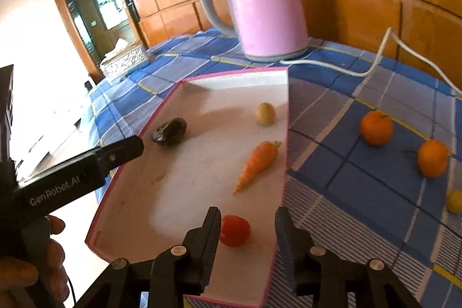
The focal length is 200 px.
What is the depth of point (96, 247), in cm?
15.6
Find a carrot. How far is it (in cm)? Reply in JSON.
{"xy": [256, 166], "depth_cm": 18.8}
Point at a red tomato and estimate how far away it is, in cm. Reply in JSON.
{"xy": [234, 230], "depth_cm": 14.4}
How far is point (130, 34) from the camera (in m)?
3.07
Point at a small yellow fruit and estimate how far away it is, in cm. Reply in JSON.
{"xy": [264, 114], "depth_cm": 22.8}
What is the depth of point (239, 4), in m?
0.29
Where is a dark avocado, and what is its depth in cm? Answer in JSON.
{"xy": [169, 131], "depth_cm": 23.2}
